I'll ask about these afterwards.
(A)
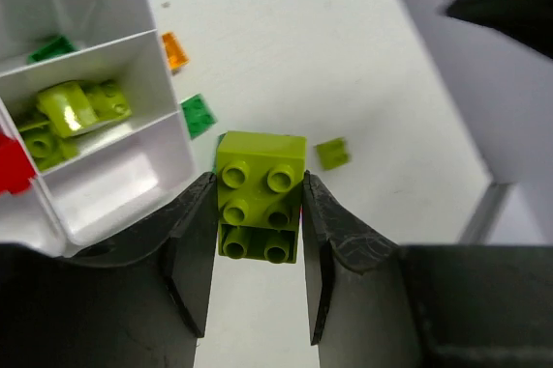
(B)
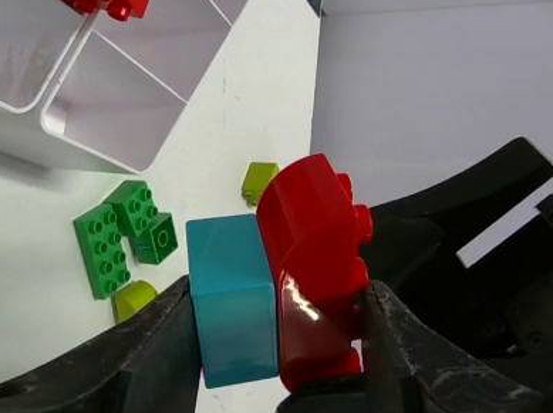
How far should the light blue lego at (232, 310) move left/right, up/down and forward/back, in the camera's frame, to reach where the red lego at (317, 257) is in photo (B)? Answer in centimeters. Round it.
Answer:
right by 2 cm, up by 1 cm and forward by 0 cm
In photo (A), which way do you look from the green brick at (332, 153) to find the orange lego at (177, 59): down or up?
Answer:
up
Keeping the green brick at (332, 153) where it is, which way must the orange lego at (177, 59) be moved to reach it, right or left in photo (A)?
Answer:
right
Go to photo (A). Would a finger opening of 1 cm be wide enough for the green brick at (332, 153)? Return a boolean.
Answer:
false
